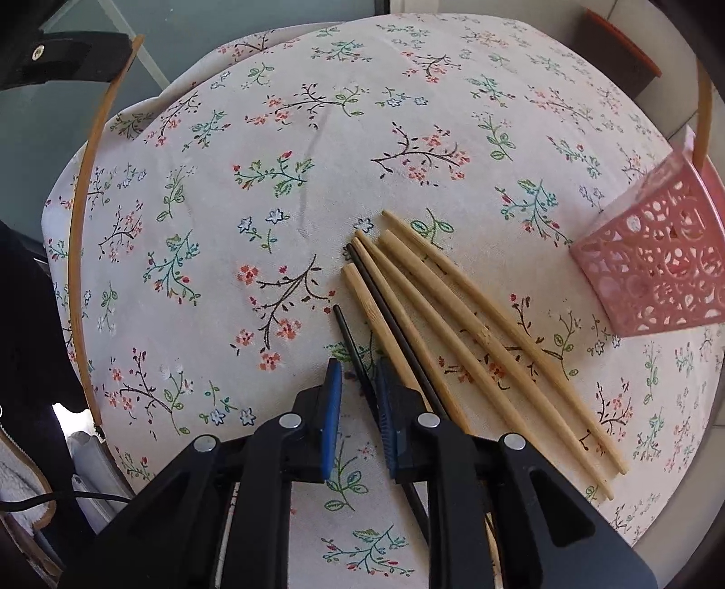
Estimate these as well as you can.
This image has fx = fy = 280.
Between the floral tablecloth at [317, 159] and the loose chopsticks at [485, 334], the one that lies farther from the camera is the floral tablecloth.
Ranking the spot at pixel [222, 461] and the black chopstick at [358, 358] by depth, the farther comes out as the black chopstick at [358, 358].
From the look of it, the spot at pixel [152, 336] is 126 millimeters from the camera.
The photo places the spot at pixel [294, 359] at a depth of 121 millimeters.
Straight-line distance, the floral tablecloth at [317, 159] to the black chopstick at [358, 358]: 106 millimeters.
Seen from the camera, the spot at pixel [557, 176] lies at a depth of 129 millimeters.
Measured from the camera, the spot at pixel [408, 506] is 106 millimeters away.
